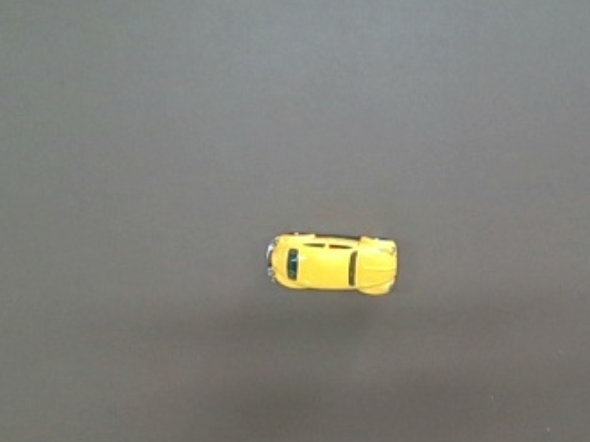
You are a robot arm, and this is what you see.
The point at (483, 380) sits 0.60 meters from the camera.
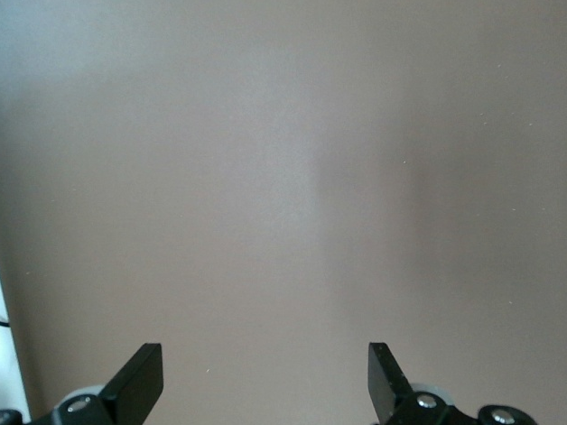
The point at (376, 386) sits 0.13 meters from the camera.
